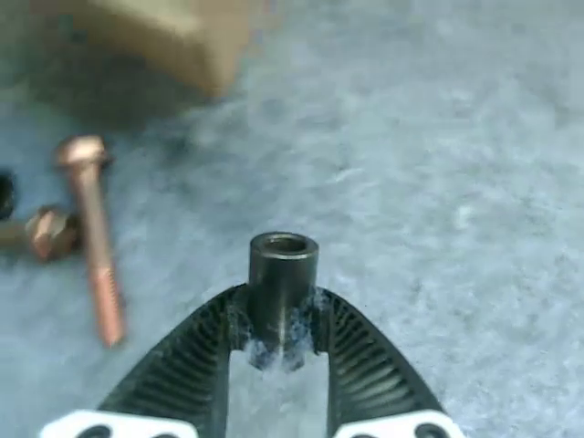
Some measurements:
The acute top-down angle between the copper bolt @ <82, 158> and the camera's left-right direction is 79°.
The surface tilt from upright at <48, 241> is 57°.
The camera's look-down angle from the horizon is 87°.
